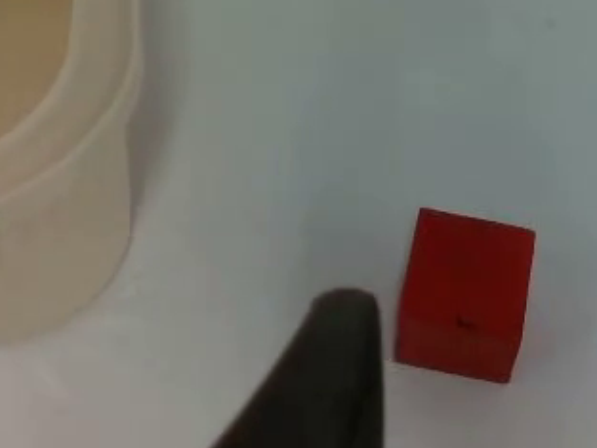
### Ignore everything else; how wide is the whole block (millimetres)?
49

